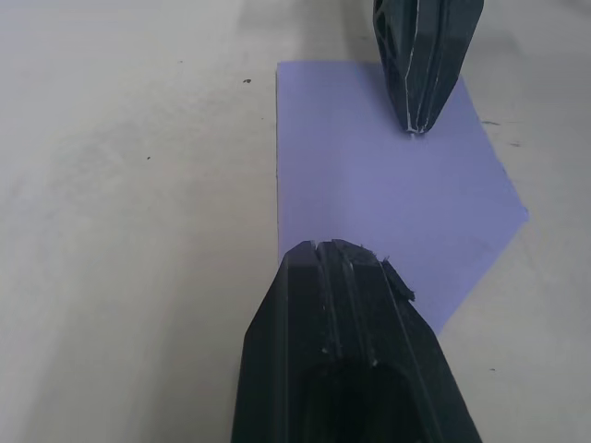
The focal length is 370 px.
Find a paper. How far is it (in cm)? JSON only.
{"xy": [429, 200], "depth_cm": 10.8}
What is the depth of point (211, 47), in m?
0.147
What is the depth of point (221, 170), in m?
0.114
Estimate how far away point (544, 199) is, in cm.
10.1
